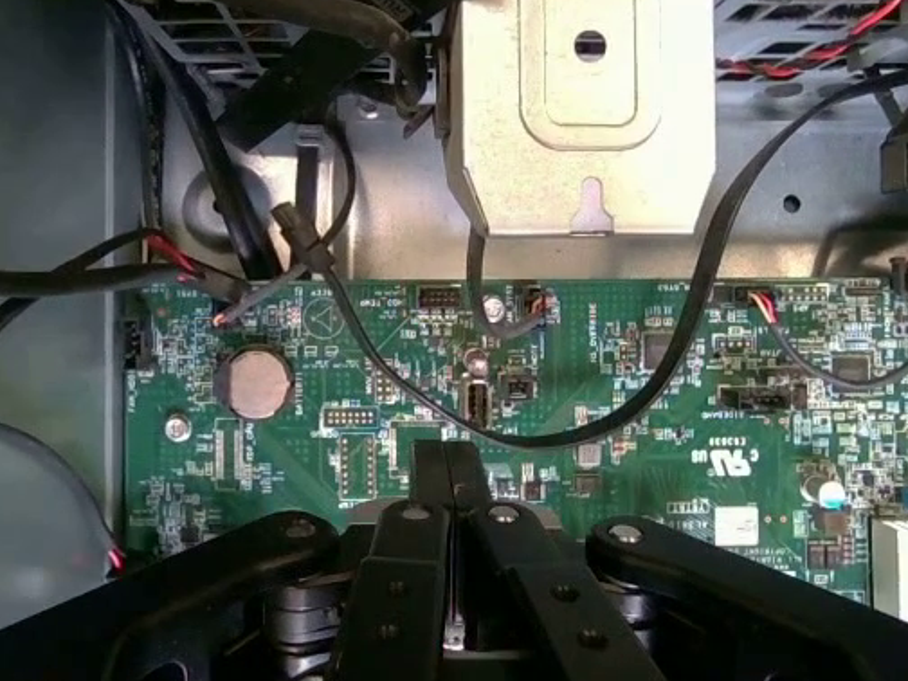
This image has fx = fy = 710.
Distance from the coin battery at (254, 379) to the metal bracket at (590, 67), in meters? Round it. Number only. 0.13
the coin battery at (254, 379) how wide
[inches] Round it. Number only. 1
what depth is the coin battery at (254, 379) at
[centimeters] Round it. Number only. 21
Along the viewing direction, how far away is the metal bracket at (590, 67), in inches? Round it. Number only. 5
